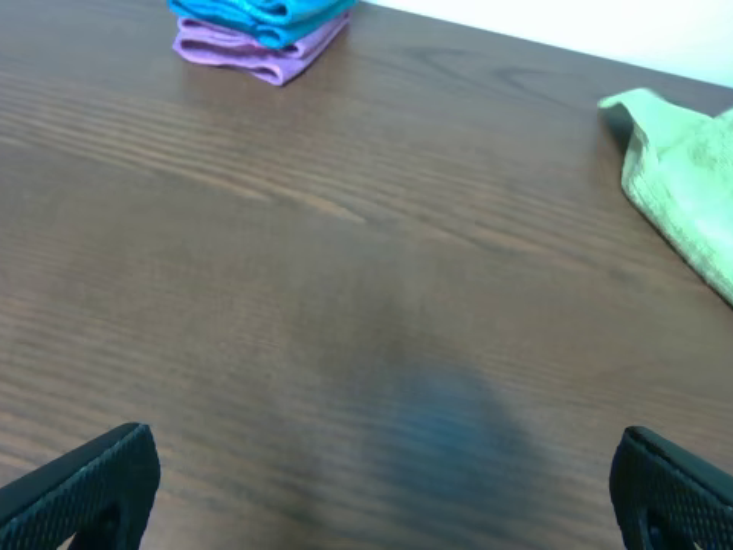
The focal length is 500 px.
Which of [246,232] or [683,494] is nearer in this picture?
[683,494]

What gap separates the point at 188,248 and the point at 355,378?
0.124 m

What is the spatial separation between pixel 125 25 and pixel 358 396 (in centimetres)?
40.8

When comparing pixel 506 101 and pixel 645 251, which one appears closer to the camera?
pixel 645 251

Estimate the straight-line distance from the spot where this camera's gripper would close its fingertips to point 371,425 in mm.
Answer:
141

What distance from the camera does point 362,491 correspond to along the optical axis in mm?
212

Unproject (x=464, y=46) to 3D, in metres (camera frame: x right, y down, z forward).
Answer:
(0.104, -0.239, 0.515)

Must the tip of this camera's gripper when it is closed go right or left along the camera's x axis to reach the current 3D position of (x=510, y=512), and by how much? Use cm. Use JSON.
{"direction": "right", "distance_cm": 6.1}

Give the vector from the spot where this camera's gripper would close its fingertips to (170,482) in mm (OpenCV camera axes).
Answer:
(-82, 51, 109)

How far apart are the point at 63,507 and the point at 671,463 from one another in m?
0.091

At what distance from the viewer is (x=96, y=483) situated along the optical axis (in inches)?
3.06

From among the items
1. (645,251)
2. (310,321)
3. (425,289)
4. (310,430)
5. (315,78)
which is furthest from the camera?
(315,78)

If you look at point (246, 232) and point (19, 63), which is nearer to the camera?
point (246, 232)

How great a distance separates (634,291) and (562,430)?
0.123m

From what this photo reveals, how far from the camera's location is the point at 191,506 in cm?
19.9

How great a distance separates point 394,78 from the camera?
1.475 ft

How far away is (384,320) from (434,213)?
0.099m

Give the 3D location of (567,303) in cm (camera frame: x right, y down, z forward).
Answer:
(12.2, 1.7, 29.8)

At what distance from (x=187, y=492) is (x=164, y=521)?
1.3 centimetres

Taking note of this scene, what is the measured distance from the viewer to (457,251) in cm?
31.4

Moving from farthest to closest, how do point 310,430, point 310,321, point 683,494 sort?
point 310,321, point 310,430, point 683,494

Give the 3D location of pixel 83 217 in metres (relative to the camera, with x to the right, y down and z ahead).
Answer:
(-0.165, -0.033, 0.292)

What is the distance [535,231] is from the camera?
1.109ft

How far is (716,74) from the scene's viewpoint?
553mm

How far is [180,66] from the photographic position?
1.361 ft

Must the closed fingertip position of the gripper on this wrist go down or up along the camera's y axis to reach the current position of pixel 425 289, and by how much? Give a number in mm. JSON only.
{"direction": "up", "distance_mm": 25}

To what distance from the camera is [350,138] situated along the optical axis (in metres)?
0.379
